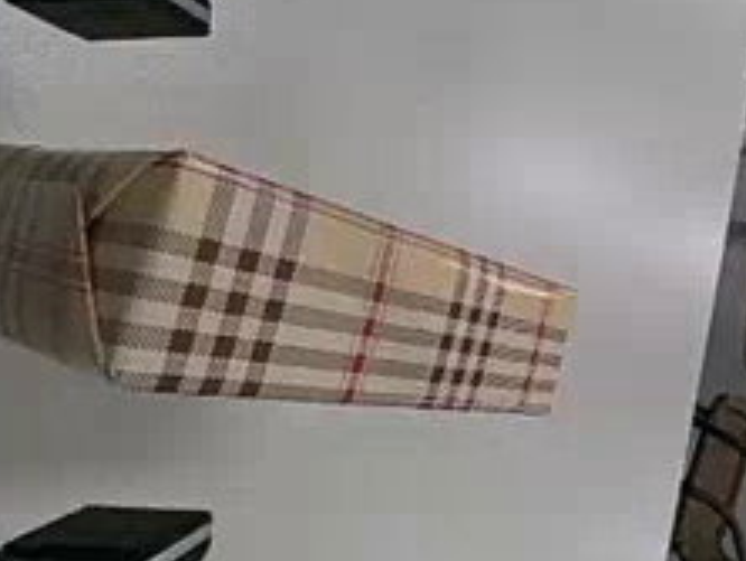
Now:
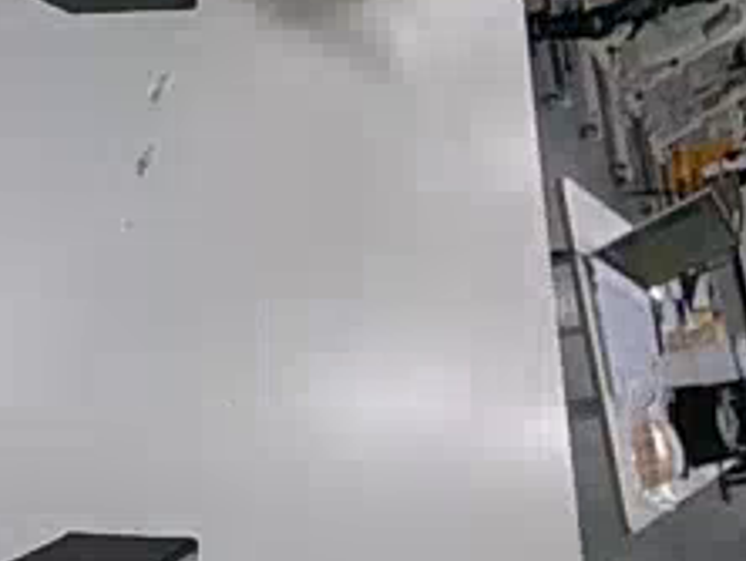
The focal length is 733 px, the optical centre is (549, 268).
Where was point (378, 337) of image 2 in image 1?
[522, 66]
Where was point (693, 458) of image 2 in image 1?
out of view
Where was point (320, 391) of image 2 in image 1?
[431, 109]
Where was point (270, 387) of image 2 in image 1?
[363, 83]
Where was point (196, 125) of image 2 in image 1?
out of view
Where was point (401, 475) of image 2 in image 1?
[513, 242]
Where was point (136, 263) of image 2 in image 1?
out of view
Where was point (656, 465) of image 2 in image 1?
out of view
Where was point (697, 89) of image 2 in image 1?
out of view
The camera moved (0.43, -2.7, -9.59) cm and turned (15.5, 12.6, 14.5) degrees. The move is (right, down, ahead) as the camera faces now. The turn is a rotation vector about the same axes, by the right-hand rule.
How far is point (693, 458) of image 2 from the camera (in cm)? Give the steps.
Match in image 1: out of view, so can't triangulate
Depth by eye: about 160.0 cm
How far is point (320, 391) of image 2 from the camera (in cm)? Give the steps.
Match in image 1: (431, 109)
Lens distortion: small
Corrected for the turn = (431, 109) rotated by (-15.5, -12.6, -14.5) degrees = (248, 362)
Disparity in x = 248 - 320 = -72 px
Pixels from centre = 248 - 549 = -301 px
Depth = (focal length * move right - pixels from centre * move ahead) / disparity = (733 * 0.43 - (-301) * (-9.59)) / (-72) = (315.19 - 2886.59) / (-72) = -2571.4 / (-72) = 35.7 cm
